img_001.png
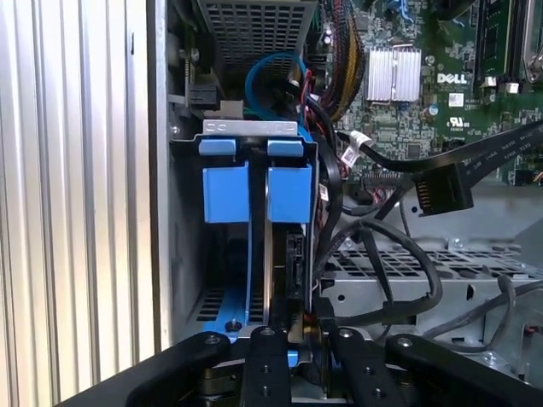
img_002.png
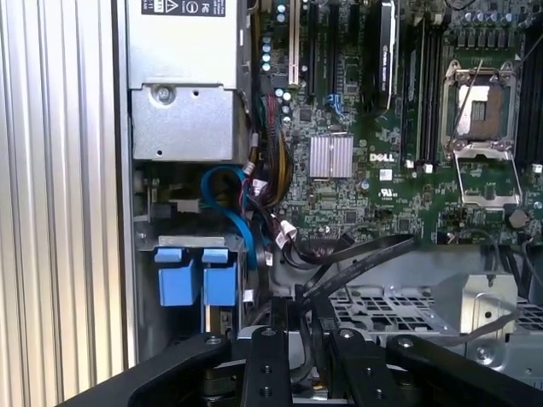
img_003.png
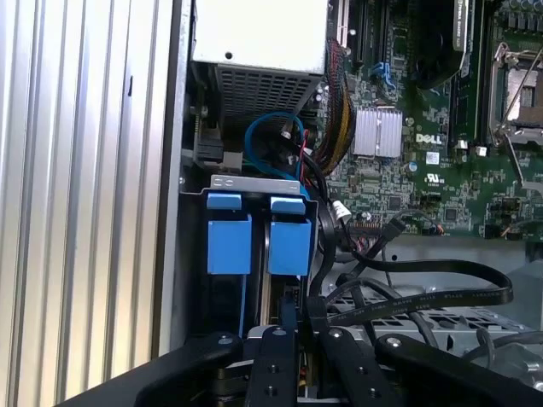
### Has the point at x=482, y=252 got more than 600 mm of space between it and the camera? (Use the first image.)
Nope

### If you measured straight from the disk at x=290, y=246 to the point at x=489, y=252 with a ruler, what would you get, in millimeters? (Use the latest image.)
About 275 mm apart.

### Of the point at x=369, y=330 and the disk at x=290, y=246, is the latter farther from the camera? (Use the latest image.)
Nope

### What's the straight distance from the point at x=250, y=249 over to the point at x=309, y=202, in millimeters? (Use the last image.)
Roughly 38 mm in a straight line.

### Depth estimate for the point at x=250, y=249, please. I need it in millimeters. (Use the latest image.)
Roughly 167 mm from the viewpoint.

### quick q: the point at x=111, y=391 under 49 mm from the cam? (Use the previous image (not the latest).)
Nope

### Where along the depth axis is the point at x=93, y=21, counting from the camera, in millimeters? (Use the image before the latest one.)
Maybe 361 mm.

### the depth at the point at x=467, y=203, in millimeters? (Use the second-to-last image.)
About 326 mm.

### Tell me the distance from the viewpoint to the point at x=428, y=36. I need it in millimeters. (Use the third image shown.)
Around 281 mm.

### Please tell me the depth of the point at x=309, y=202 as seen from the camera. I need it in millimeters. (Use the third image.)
I'd estimate 169 mm.

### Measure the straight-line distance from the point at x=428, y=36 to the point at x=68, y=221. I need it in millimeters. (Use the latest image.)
Roughly 352 mm in a straight line.

